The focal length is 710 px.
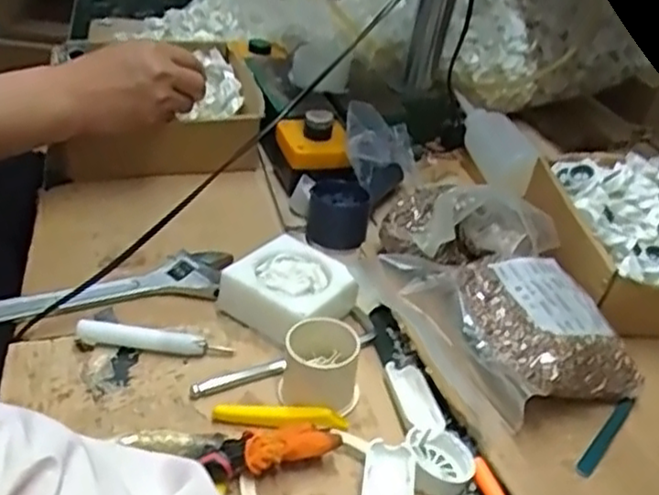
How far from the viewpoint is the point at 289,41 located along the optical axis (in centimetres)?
90.3

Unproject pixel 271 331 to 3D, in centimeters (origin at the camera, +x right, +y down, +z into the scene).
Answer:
(-4.6, 6.6, 55.4)

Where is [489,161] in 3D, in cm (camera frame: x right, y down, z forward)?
(17.3, -9.3, 76.9)

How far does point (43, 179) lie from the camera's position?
70.5cm

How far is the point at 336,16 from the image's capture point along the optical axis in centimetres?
87.4

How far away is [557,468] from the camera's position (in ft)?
1.556

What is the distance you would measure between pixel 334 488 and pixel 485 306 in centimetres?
18.2

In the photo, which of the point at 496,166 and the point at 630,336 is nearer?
the point at 630,336

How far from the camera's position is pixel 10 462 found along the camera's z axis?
234 mm

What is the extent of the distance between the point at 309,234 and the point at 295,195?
0.054 meters

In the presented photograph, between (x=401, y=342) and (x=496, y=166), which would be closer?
(x=401, y=342)

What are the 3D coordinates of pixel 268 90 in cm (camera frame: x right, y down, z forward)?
(-6.7, -17.4, 78.2)

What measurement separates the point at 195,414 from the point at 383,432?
132 millimetres

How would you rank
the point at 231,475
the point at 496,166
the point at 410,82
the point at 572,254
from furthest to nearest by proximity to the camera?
the point at 410,82 → the point at 496,166 → the point at 572,254 → the point at 231,475

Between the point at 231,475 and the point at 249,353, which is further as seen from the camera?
the point at 249,353

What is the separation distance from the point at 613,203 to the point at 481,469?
28.6 centimetres

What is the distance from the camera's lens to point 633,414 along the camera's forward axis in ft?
1.723

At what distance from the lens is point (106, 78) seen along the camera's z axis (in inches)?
24.30

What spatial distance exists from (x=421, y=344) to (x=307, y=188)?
211 mm

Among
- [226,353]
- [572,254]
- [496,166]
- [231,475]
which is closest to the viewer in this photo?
[231,475]

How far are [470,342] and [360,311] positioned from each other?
4.26 inches

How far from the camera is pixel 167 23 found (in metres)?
1.080

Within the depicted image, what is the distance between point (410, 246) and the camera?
0.597 m
